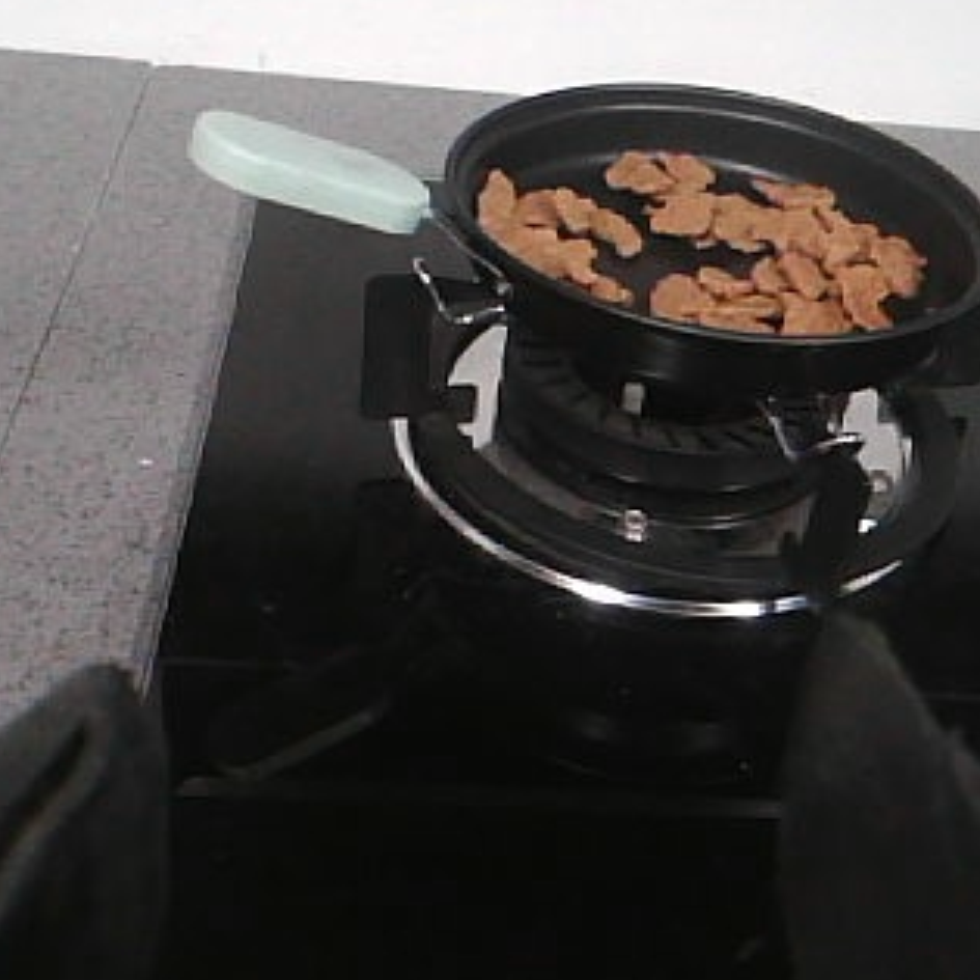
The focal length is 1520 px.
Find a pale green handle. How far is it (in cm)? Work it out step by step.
Location: (290, 166)
Edge pixels: (190, 139), (426, 205)
Size in the image = sqrt((426 - 190)^2 + (205 - 139)^2) = 245 px
Actual size ≈ 6.2 cm
Depth = focal length * actual size / size in the image = 1520 * 6.2 / 245 = 38.5 cm
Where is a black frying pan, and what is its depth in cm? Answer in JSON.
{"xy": [558, 135], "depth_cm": 49.6}
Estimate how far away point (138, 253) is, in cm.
56.8
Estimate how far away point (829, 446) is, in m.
0.401
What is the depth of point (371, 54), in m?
0.704
